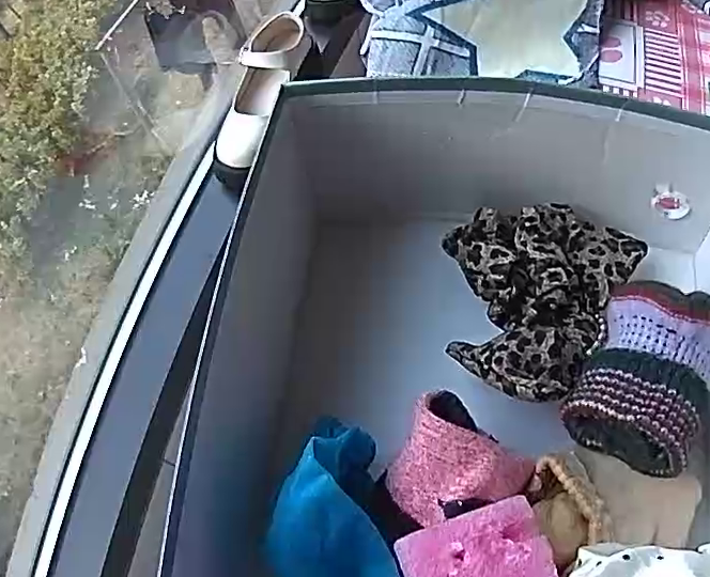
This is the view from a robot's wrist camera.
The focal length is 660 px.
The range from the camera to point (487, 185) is 0.302 metres.
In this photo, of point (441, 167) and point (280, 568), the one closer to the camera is point (280, 568).
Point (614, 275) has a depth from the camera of 0.276 metres.
